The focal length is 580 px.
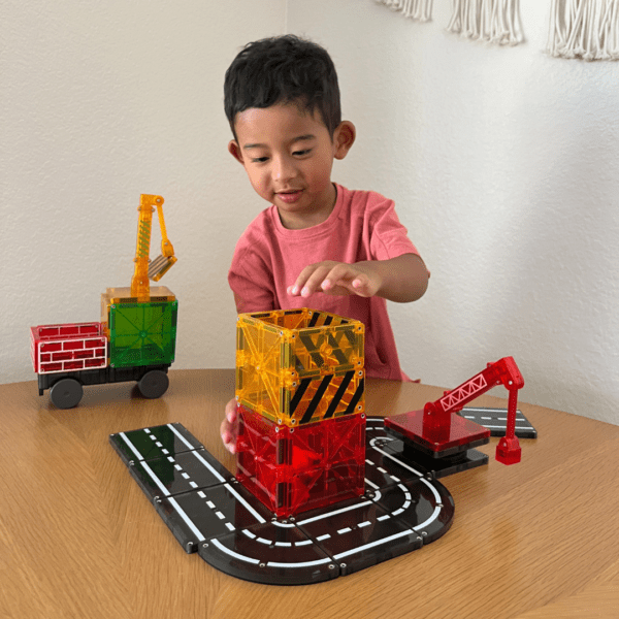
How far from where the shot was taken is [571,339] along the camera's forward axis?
98 cm

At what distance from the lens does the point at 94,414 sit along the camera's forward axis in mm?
781

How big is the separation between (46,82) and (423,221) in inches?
29.6

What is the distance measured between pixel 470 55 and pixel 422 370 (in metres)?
0.62

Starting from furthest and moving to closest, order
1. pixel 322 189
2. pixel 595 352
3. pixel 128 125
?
1. pixel 128 125
2. pixel 595 352
3. pixel 322 189

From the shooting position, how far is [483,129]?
3.43 feet

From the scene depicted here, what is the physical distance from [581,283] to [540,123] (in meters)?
0.28

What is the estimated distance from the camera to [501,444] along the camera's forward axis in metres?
0.54

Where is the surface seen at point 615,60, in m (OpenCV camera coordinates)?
(0.46, -0.37, 0.86)

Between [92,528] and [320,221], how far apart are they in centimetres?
55

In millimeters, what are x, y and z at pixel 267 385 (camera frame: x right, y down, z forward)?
(-38, 69, 524)

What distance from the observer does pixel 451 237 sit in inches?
44.5

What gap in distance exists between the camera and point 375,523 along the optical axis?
19.5 inches

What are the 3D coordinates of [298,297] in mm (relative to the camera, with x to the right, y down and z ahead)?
(-17, -19, 913)

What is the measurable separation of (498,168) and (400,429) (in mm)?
601

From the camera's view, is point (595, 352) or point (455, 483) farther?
point (595, 352)

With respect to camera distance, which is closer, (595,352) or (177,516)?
(177,516)

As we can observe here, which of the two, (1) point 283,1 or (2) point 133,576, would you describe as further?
(1) point 283,1

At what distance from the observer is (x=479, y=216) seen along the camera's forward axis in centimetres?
108

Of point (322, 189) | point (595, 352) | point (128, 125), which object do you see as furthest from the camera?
point (128, 125)

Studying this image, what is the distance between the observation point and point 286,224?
917mm

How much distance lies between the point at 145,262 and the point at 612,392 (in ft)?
2.51

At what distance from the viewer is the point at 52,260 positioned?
3.56ft
